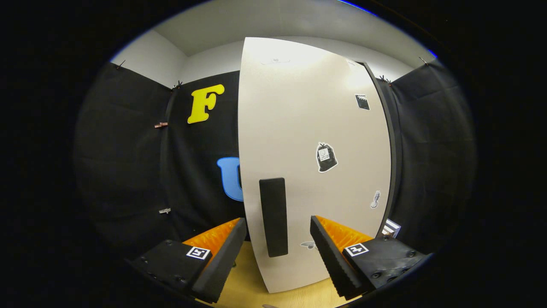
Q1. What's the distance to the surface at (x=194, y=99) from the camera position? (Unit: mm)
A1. 789 mm

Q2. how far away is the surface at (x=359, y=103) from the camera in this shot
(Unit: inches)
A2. 10.2 in

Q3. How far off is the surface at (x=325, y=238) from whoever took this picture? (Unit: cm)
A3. 9.5 cm

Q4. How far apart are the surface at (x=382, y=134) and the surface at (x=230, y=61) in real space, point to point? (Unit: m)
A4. 1.190 m

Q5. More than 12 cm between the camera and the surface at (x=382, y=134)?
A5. yes

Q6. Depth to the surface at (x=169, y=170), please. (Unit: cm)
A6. 76.8 cm

